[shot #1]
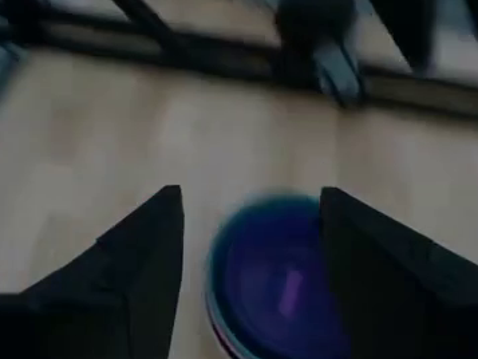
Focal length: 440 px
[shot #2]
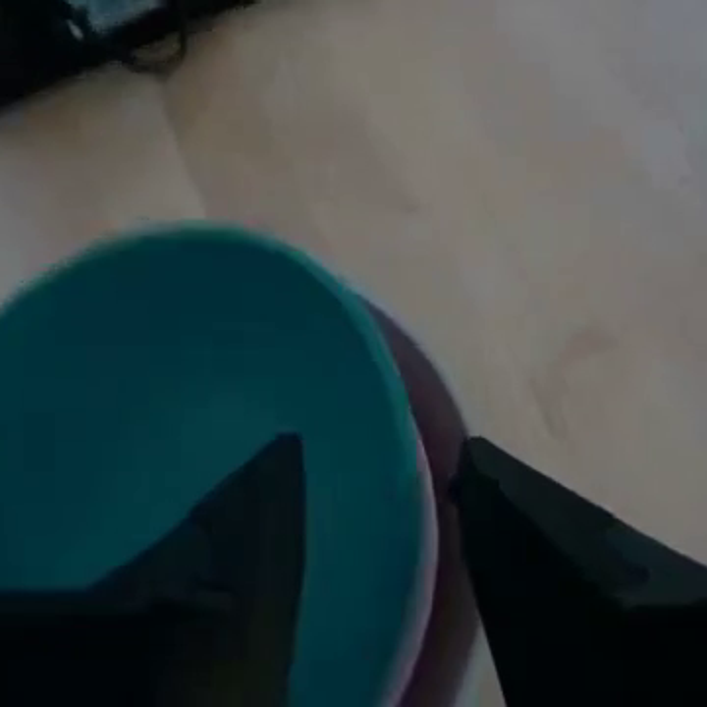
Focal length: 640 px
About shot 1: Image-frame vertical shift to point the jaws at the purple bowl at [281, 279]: Down.
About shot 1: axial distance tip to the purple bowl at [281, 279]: 210 mm.
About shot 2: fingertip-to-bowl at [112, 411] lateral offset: 74 mm to the left.
